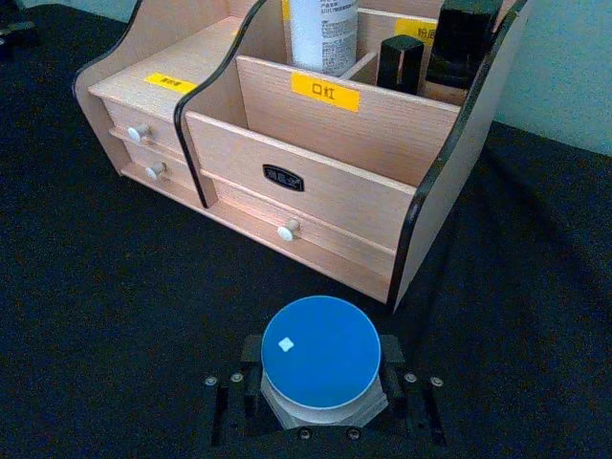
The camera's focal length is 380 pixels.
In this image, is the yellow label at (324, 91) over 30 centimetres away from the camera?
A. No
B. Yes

A

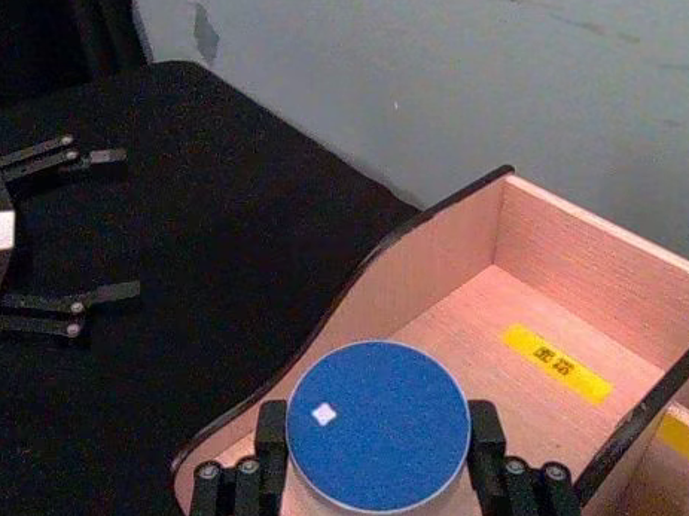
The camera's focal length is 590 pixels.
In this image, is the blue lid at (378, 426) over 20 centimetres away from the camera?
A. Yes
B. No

B

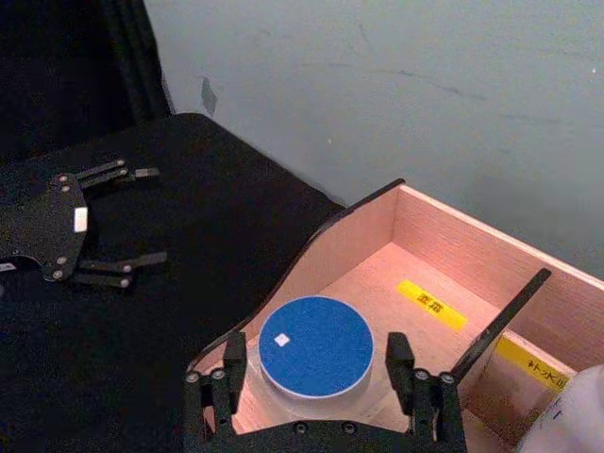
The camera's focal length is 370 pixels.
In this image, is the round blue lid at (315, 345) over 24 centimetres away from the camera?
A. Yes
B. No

B

